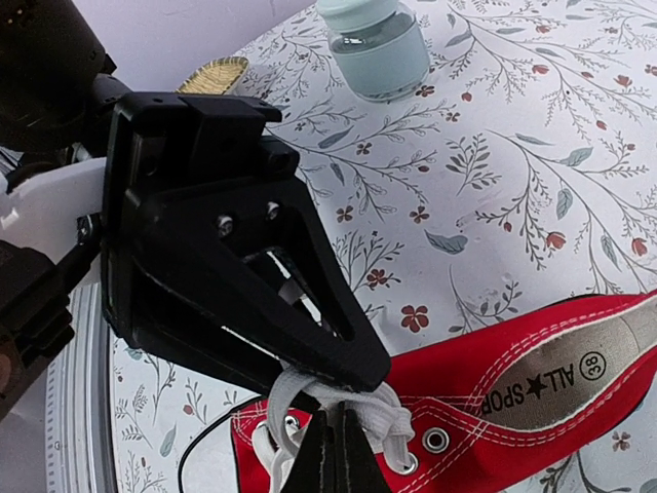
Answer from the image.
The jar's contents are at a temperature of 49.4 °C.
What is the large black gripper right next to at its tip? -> The white shoelaces
Need depth of the spot at pixel (492,67) from the camera. Measure in metres. -> approximately 0.257 m
Which of the pale green bottle near (375,41) and the woven basket tray near (210,74) is at the greater distance from the camera? -> the woven basket tray
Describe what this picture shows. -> Black robot gripper fingers are at the white laces of a red canvas shoe, with a pale jar and part of a woven item farther back on a floral surface.
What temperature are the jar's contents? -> 49.4 °C
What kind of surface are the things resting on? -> They are on a white surface with a pattern of leaves, twigs and small red flowers.
